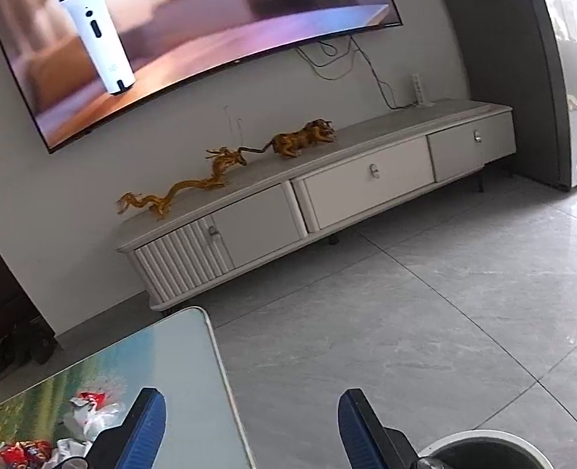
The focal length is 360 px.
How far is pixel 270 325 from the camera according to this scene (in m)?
1.168

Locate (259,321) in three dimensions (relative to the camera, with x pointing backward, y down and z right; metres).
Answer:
(-1.202, 0.294, -0.099)

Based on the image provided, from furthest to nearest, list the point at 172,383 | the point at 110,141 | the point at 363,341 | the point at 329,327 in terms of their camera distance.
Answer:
the point at 110,141 > the point at 329,327 > the point at 363,341 > the point at 172,383

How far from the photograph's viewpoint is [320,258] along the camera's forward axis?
144.3 cm

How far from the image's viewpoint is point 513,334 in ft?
2.715

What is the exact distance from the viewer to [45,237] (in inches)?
50.28

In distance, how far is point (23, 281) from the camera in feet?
4.280

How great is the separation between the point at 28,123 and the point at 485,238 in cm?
180.0

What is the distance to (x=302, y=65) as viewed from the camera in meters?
1.414

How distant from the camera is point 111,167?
1.279 m

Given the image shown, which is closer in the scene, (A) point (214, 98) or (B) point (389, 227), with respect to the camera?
(A) point (214, 98)

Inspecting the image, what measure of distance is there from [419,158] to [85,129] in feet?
4.175

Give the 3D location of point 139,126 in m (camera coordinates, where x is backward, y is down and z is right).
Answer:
(-1.267, -0.432, -0.548)

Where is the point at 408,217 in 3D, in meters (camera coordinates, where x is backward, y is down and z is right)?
(-1.533, -0.087, 0.524)

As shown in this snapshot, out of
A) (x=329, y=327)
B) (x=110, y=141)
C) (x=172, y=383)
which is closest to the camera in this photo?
(x=172, y=383)

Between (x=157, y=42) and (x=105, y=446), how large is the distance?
137.6 centimetres

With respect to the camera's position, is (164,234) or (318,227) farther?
(318,227)

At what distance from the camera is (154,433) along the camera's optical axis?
9.4 centimetres

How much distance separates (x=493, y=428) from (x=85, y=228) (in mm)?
1533

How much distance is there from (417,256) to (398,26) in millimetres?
1025

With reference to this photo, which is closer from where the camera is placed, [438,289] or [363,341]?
[363,341]

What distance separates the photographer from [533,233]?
3.874ft

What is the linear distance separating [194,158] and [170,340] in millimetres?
1034
